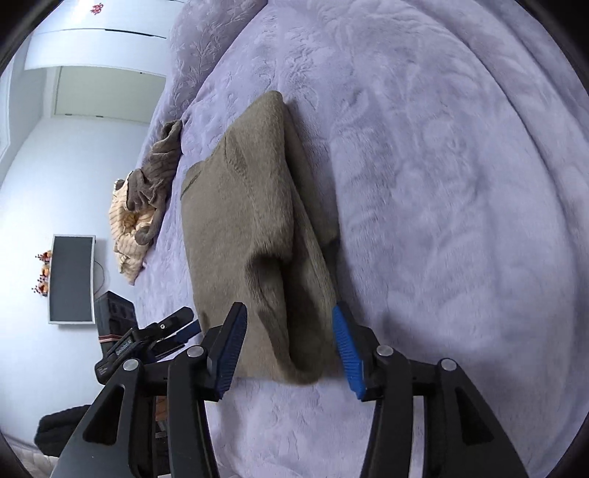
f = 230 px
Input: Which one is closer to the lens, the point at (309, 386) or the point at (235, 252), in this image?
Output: The point at (309, 386)
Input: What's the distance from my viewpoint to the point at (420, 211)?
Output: Around 0.115 meters
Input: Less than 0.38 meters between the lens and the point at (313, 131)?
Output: Yes
